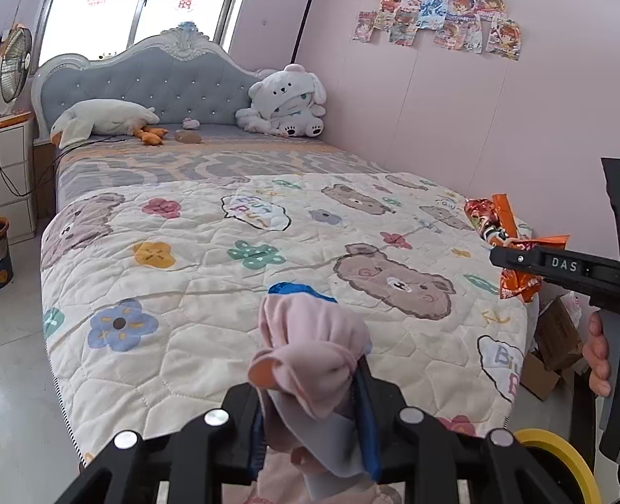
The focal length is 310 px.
Give the depth of the quilt located at (193, 290) relative to the camera.
Answer: Roughly 0.353 metres.
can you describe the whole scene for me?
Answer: it's a bedroom with pale pink walls and a large bed with a tufted grey headboard, covered by a cream quilt printed with bears and flowers. some plush toys are near the headboard, and colourful pictures are stuck on the wall. in front, black gripper jaws hold a bundle of pink, grey and blue cloth, while another black gripper on the right is by an orange and red wrapper.
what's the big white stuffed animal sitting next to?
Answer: it's sitting on the bed next to the padded headboard, by the wall.
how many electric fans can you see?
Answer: just one
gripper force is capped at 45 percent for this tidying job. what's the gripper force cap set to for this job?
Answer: the gripper force is capped at 45 percent.
What's the 3D distance the quilt located at (193, 290) to the surface at (62, 181)?
Answer: Roughly 0.796 metres.
